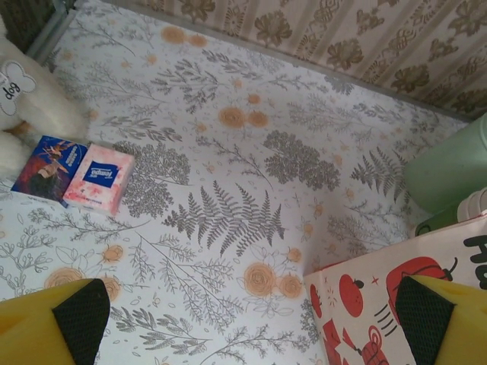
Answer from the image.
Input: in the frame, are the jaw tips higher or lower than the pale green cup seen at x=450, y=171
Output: In the frame, the jaw tips appear lower than the pale green cup seen at x=450, y=171.
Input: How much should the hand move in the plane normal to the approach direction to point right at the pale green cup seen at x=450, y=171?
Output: It's 282 mm right and 92 mm down.
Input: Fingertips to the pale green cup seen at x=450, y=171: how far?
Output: Something like 426 mm.
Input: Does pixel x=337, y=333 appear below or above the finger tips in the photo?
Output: In the photo, pixel x=337, y=333 is below the finger tips.
